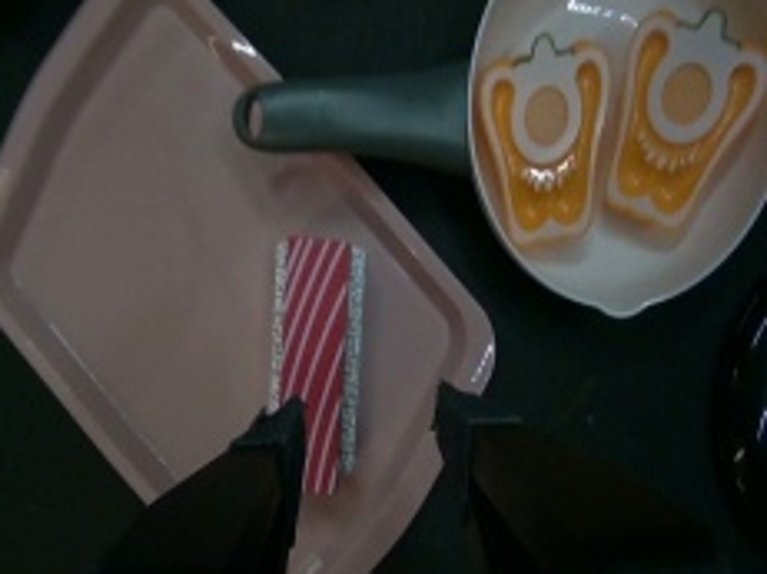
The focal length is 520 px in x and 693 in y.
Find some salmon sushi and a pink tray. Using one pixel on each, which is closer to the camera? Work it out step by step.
Salmon sushi: pixel (323, 320), depth ≈ 21.4 cm
Pink tray: pixel (117, 247), depth ≈ 24.8 cm
Compare the depths: 21.4 < 24.8
Answer: salmon sushi
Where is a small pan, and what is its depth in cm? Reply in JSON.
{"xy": [615, 114], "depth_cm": 19.5}
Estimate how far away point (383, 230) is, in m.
0.23
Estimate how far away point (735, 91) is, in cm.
18.4
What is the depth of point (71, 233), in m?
0.25
